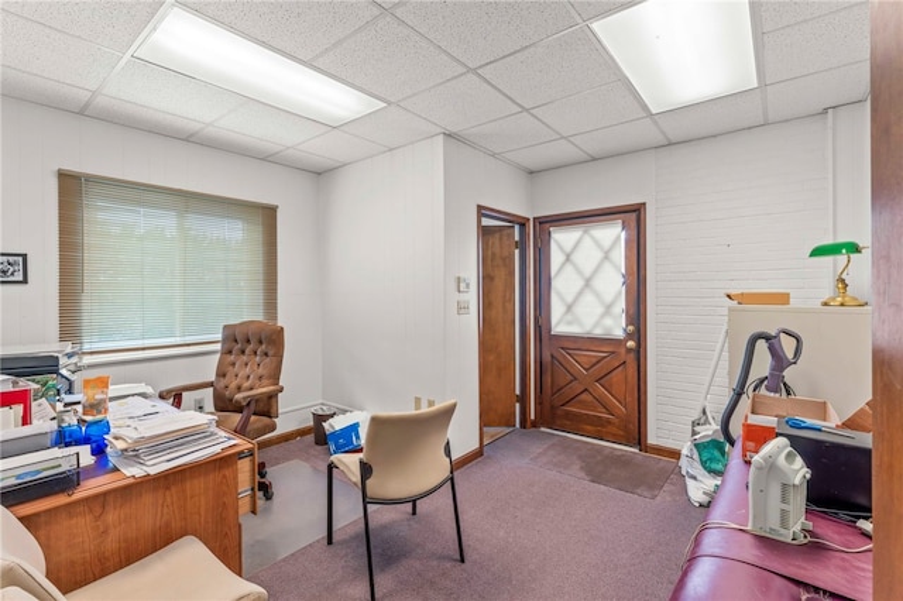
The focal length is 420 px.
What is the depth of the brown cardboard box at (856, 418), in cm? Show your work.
Edges: (869, 399), (869, 432)
Real size ≈ 12.0 cm
Apparent size = 432 - 399 = 33 px
Distance = focal length × real size / apparent size = 420 × 12.0 / 33 = 152.7 cm
